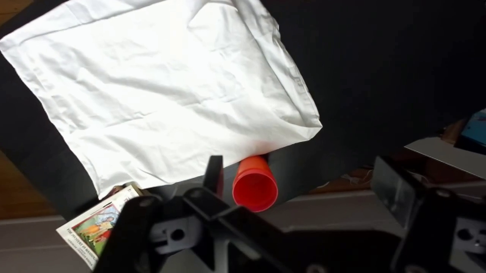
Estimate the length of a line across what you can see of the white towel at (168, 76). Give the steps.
True span: about 43.7 cm
Opposite edges: (48, 116), (279, 40)
Span in the image = sqrt((279 - 48)^2 + (116 - 40)^2) = 243 px
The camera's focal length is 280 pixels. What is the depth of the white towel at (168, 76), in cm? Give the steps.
Depth = focal length * true span / span in the image = 280 * 43.7 / 243 = 50.4 cm
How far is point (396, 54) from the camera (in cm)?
48.7
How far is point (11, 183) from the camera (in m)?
1.083
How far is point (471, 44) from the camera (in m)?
0.483
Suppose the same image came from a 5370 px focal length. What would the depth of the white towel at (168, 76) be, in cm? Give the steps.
Depth = focal length * true span / span in the image = 5370 * 43.7 / 243 = 965.7 cm
